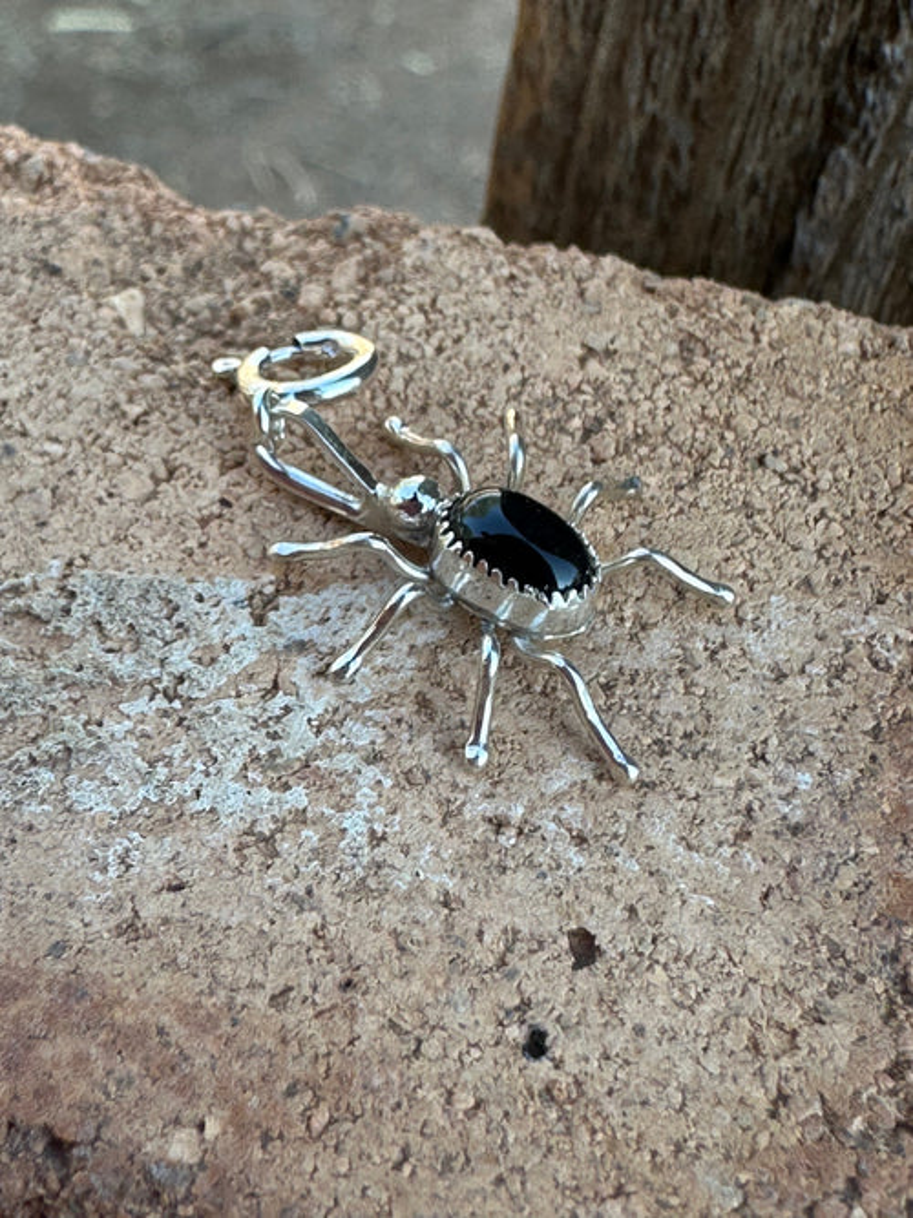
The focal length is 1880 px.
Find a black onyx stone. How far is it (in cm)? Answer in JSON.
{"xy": [523, 541], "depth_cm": 10.2}
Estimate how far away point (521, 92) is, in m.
0.139
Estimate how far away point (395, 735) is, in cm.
10.0
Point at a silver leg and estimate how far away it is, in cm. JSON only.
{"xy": [351, 545], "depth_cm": 10.4}
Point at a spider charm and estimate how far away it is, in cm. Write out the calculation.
Pixel: (450, 532)
Edges: (227, 357), (636, 766)
Size in the image = √((636 − 227)² + (766 − 357)²) = 578 px
True size ≈ 3.2 cm
Depth = focal length × true size / size in the image = 1880 × 3.2 / 578 = 10.4 cm
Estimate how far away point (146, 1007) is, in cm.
9.0
